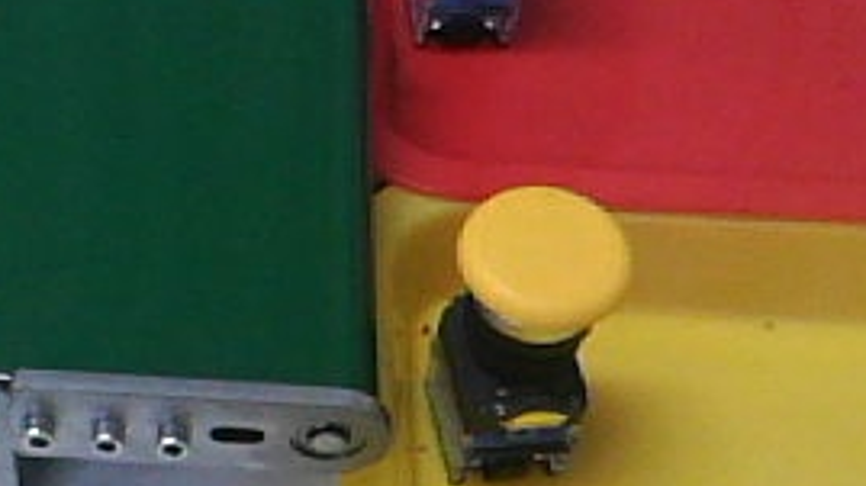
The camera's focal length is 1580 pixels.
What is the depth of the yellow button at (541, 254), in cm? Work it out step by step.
Real size ≈ 3.6 cm
Opposite edges: (501, 194), (587, 323)
Size in the image = √((587 - 501)² + (323 - 194)²) = 155 px
Distance from the camera = focal length · real size / size in the image = 1580 · 3.6 / 155 = 36.7 cm
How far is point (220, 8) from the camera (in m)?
0.40
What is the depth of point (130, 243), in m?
0.35
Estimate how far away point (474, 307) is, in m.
0.36
